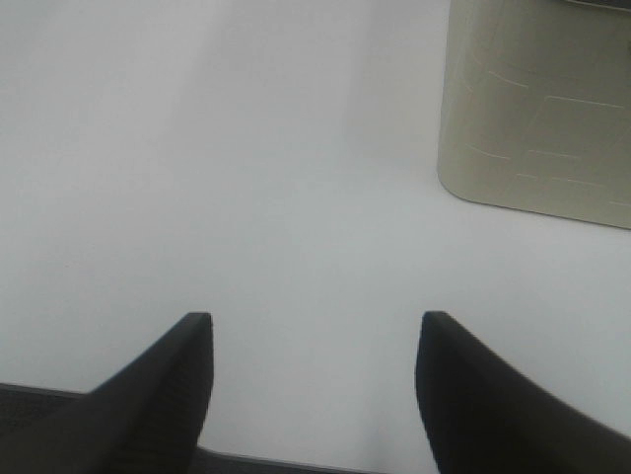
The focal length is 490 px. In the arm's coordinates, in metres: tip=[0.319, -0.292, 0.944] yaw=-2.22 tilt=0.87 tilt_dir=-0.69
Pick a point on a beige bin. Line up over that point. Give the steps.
Beige bin: at (538, 108)
Going straight down, the gripper lands at: (290, 437)
Error right in the image ≈ 0.147 m
Error up in the image ≈ 0.178 m
Image right, in the arm's axes = (cos(yaw), sin(yaw)) = (cos(-2.22), sin(-2.22)) = (-0.605, -0.797)
Image up, in the arm's axes = (-sin(yaw), cos(yaw)) = (0.797, -0.605)
Move = error right × image right + error up × image up = 0.147 × (-0.605, -0.797) + 0.178 × (0.797, -0.605) = (0.053, -0.225) m
Target = tip + move = (0.319, -0.292) + (0.053, -0.225) = (0.372, -0.517) m
Length of the move = √(0.053² + (-0.225)²) = 0.231 m
Lined up already (within 0.02 m)? 0.231 ≥ 0.02, so no
